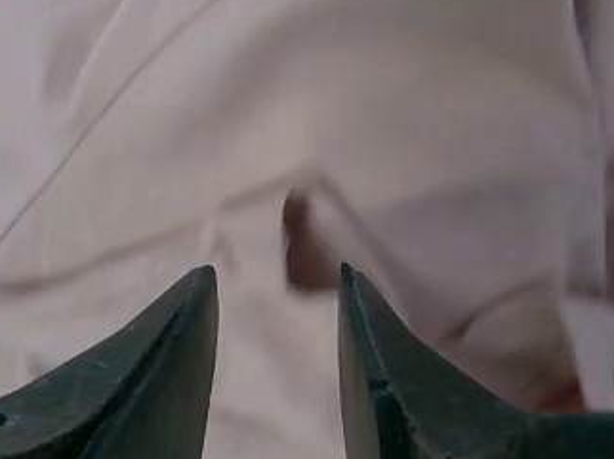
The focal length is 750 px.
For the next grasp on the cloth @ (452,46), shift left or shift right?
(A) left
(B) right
B

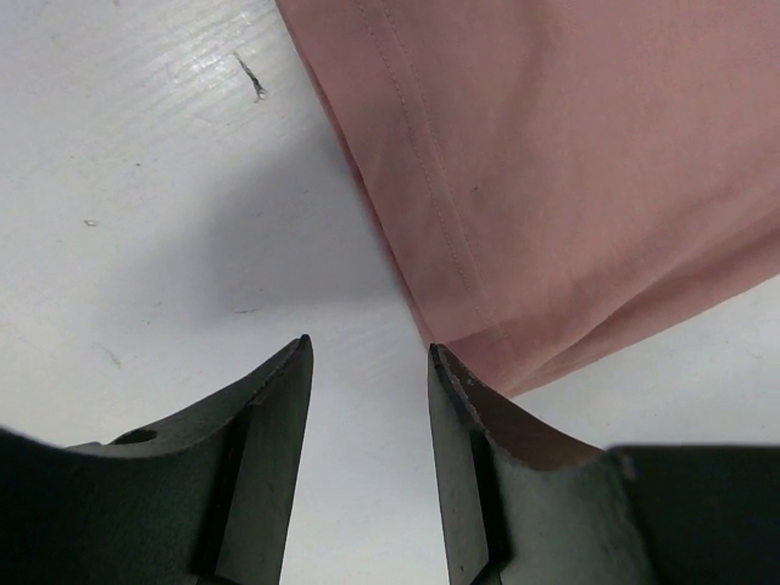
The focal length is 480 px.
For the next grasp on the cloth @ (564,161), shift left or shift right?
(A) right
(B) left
A

